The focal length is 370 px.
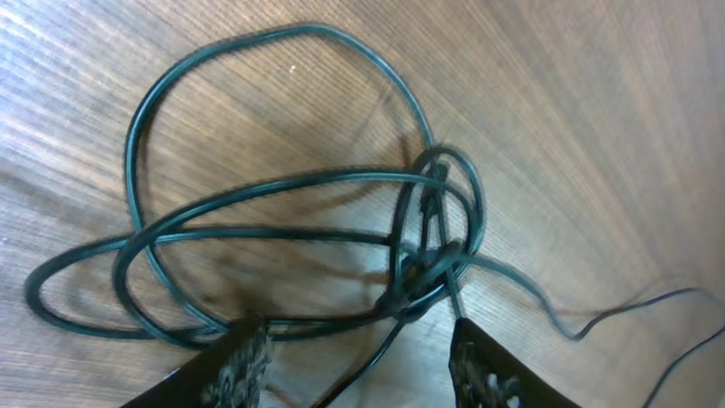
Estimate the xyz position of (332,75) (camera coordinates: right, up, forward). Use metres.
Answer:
(-0.012, 0.049, 0.138)

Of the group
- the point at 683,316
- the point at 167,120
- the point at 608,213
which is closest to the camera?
the point at 167,120

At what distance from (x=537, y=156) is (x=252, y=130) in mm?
163

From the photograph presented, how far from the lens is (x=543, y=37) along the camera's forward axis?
189 mm

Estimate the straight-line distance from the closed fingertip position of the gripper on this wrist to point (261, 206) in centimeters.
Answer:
6.6

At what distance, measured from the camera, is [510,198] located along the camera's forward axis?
0.689 feet

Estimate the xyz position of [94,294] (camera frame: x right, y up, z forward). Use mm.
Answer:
(-87, -29, 118)

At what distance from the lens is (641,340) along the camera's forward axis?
380mm

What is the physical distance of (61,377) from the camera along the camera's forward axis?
0.391ft

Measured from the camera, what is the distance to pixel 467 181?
18.9 cm

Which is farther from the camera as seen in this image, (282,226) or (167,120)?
(282,226)

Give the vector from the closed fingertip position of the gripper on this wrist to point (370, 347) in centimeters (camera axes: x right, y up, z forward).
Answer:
(0.5, -3.8, 9.0)

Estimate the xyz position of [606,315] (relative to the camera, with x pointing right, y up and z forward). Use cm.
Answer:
(21.3, -9.7, 31.9)

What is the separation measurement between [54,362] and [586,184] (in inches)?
11.36

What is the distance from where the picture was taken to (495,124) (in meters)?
0.189

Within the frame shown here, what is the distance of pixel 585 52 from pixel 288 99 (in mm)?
180

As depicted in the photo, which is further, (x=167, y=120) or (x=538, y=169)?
(x=538, y=169)

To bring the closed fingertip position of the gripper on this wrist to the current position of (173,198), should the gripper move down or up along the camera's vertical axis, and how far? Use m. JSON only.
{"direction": "up", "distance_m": 0.036}

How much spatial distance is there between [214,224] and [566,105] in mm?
202

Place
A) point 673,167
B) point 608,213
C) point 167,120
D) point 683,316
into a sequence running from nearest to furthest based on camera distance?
point 167,120
point 608,213
point 673,167
point 683,316

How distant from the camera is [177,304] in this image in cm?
13.2

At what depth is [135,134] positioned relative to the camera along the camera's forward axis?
0.111 metres

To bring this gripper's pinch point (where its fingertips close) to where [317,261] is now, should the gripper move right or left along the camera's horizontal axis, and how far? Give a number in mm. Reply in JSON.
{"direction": "left", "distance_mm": 18}

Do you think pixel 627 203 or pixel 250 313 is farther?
pixel 627 203

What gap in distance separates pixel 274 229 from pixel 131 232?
47 mm

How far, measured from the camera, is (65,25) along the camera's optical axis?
3.84 inches

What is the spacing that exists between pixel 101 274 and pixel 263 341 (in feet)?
0.215
